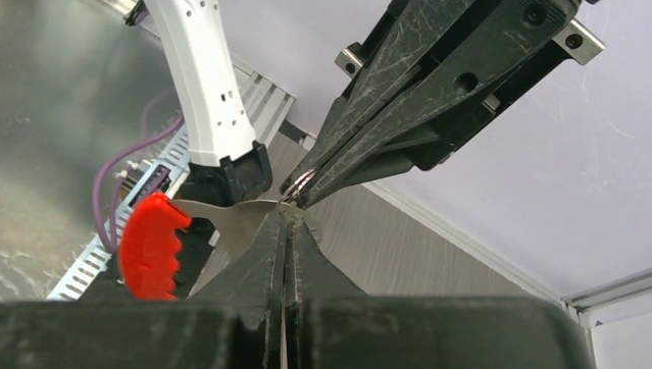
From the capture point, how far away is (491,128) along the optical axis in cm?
73.1

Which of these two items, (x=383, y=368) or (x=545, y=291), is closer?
(x=383, y=368)

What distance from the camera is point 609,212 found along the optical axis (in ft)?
2.57

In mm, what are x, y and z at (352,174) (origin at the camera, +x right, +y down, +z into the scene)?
(12, -5, 205)

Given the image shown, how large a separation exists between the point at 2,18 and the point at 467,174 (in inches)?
30.30

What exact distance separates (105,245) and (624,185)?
77.9 cm

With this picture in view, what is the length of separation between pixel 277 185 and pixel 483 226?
44.3 cm

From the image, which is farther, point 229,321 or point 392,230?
point 392,230

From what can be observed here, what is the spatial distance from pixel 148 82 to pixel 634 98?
27.56 inches

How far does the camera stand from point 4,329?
0.105 ft

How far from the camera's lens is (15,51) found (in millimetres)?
558

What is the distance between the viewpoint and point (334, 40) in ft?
2.28

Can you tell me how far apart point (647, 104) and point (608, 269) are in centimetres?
37.2

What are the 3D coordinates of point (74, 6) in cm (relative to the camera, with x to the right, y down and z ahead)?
(-38.9, -27.6, 64.8)

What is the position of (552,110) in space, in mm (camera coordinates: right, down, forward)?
(339, -112, 684)

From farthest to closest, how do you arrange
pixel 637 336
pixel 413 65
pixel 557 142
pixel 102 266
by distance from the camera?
pixel 637 336
pixel 557 142
pixel 102 266
pixel 413 65

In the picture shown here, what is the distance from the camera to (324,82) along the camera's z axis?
753mm

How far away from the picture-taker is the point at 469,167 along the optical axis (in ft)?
2.61

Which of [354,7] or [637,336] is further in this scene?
[637,336]

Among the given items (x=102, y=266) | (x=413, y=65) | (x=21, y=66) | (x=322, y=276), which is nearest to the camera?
(x=322, y=276)

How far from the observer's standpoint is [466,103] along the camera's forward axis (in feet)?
0.65

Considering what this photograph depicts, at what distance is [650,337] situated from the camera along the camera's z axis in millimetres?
815

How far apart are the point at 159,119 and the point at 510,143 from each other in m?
0.56
